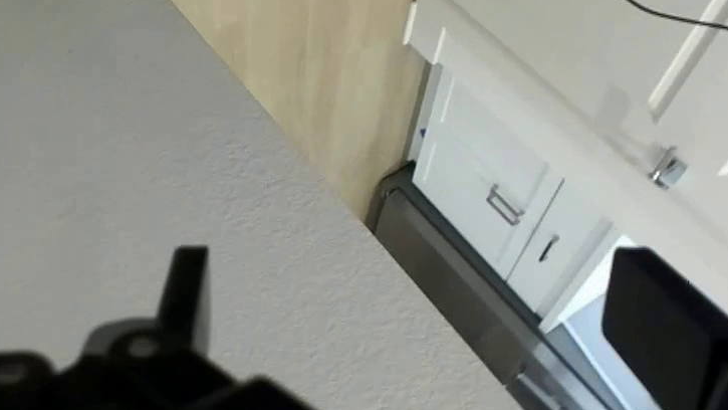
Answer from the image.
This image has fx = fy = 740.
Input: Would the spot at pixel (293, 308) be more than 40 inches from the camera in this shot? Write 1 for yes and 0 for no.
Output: 0
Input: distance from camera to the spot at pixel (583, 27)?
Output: Roughly 204.4 centimetres.
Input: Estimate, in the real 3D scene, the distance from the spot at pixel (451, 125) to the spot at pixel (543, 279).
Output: My estimate is 69.9 centimetres.
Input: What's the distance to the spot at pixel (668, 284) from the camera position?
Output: Approximately 14.7 centimetres.
